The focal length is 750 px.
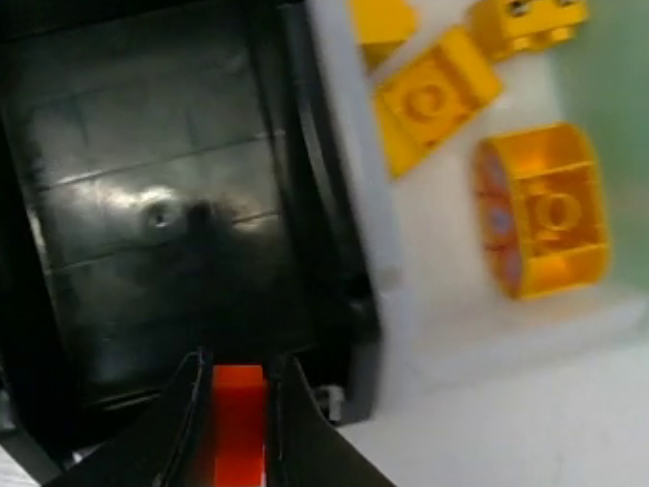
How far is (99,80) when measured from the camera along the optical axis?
282mm

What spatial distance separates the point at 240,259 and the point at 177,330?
3.7 cm

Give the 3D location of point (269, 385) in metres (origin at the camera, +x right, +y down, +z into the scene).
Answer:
(-0.009, 0.023, 0.122)

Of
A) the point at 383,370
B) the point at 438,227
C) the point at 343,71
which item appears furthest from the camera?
the point at 438,227

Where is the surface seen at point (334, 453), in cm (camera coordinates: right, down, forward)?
(0.1, 2.6, 9.3)

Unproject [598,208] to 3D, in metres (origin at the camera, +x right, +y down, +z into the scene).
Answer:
(0.097, -0.012, 0.272)

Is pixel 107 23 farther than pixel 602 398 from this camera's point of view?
No

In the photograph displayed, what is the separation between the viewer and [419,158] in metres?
0.285

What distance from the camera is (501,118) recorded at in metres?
0.309

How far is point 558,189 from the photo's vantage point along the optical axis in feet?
0.911

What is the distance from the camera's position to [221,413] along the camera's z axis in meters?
0.107

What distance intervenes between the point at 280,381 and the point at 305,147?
0.116 metres

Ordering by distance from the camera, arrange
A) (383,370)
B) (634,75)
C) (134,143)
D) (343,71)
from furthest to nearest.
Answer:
(134,143) → (634,75) → (383,370) → (343,71)

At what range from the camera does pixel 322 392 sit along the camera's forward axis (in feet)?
0.858

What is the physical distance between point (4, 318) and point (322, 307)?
0.352ft

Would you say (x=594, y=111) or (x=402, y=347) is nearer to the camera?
(x=402, y=347)

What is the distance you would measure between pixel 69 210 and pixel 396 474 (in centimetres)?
17.2

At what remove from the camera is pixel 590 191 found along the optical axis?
272 mm

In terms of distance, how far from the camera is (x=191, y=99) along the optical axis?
0.289 meters

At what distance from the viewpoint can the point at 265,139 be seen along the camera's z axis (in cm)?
29.4

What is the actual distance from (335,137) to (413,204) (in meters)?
0.086

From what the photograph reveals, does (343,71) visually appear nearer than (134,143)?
Yes

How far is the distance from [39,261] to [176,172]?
0.062m
